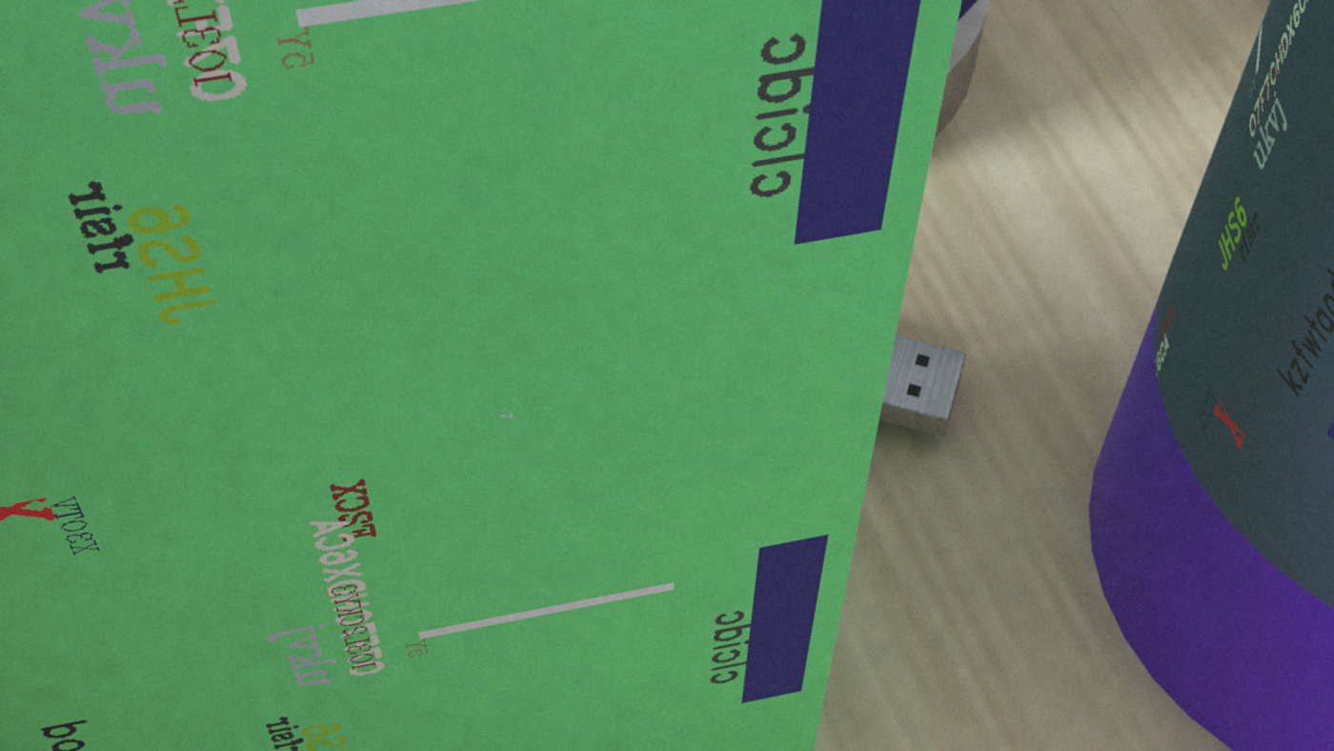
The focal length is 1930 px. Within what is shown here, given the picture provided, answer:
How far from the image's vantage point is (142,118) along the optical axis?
0.12 meters

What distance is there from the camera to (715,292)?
0.15m

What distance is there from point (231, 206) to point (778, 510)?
6.9 centimetres

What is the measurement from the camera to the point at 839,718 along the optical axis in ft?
0.81

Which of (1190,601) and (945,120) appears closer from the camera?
(1190,601)

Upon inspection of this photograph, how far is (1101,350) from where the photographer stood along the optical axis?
0.28m

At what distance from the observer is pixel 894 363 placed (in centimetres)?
27.0

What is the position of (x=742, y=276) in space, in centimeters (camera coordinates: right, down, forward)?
(0.6, -0.8, 14.8)

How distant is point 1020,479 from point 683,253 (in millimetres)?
135

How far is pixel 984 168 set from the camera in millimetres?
300

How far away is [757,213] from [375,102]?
0.03 meters

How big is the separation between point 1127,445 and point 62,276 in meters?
0.15

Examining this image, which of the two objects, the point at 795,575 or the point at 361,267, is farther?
the point at 795,575

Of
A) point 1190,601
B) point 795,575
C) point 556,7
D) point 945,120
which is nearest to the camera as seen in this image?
point 556,7

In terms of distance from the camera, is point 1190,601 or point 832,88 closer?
point 832,88

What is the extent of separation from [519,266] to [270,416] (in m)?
0.02

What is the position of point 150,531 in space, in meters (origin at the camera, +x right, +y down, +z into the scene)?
(-0.042, 0.013, 0.158)

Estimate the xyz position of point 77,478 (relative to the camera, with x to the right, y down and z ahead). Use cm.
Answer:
(-4.6, 0.8, 15.0)

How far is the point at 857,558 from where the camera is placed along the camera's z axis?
0.854 feet

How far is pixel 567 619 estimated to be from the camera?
0.19m

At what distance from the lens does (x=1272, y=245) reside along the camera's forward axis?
192 mm

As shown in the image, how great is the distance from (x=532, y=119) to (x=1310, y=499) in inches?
4.39

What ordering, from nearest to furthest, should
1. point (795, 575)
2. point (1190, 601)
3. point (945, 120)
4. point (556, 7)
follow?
point (556, 7)
point (795, 575)
point (1190, 601)
point (945, 120)
